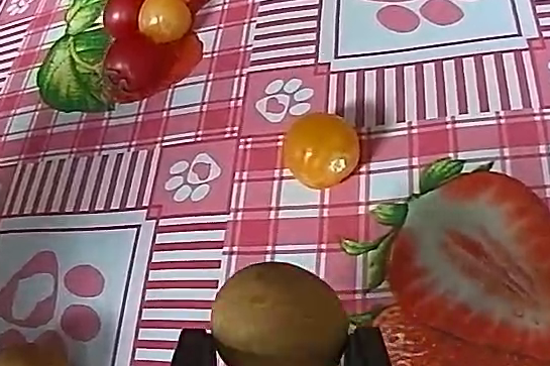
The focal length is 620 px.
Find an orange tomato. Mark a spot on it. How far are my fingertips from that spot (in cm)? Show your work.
Where the fingertips would meet: pixel (280, 364), depth ≈ 12.9 cm
Orange tomato: pixel (322, 143), depth ≈ 17.4 cm
Ahead = object depth − fingertip depth = 17.4 − 12.9 = 4.5 cm
Right of the fingertips ≈ 1.2 cm
Down from the fingertips ≈ -5.1 cm
Total distance = √(ahead² + right² + down²) = √(4.5² + 1.2² + (-5.1)²) = 6.9 cm
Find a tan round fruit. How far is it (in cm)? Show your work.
Location: (278, 321)
Opposite edges: (211, 324), (347, 324)
Apparent span = 347 − 211 = 136 px
True span ≈ 2.6 cm
Depth = focal length × true span / apparent span = 620 × 2.6 / 136 = 11.9 cm
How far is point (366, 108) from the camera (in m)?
0.197
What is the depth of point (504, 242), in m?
0.158
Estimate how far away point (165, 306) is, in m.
0.183
